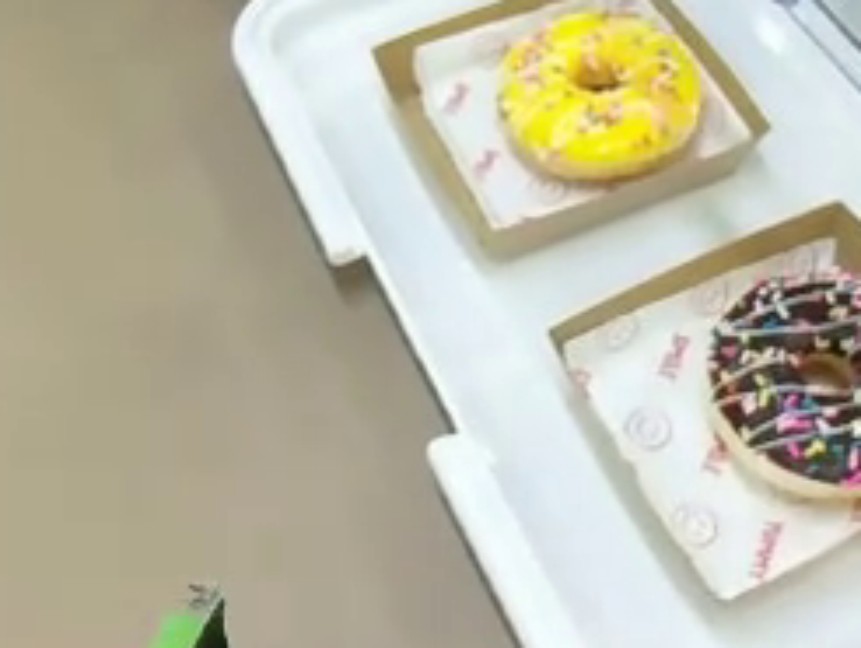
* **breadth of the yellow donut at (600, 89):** 8.8 cm.
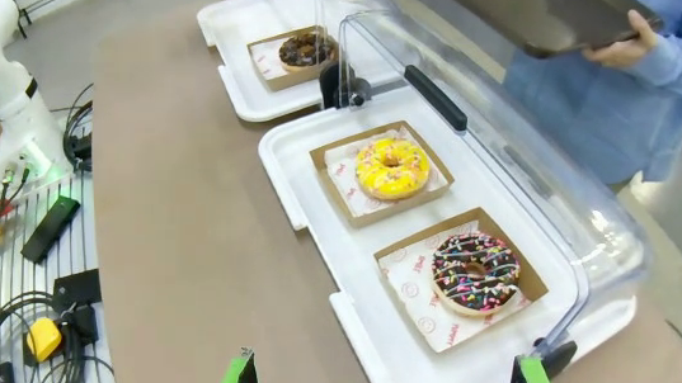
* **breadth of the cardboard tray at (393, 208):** 14.5 cm.
